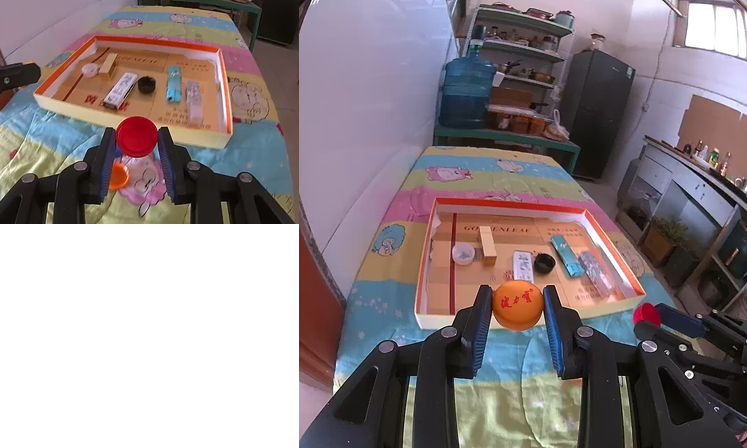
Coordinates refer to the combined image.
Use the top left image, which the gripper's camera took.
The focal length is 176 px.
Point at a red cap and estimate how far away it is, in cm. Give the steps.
Location: (136, 140)
Opposite edges: (136, 115), (136, 157)
Span in the image = 157 - 115 = 42 px
Physical span ~ 3.1 cm
Distance from the camera = focal length * physical span / span in the image = 176 * 3.1 / 42 = 13.0 cm
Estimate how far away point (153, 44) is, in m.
0.390
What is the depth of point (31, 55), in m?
0.347
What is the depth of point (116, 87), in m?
0.287
